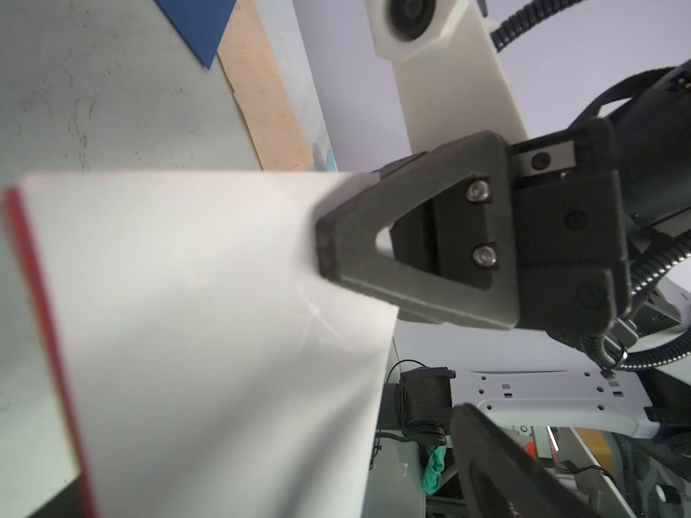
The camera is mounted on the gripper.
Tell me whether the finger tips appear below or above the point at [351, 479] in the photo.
Above
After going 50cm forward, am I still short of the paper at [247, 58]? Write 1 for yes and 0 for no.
0
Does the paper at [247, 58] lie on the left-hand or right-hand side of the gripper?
Left
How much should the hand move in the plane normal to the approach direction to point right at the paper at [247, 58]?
Left 8.3cm / up 11.7cm
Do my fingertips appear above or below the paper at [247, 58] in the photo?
Below
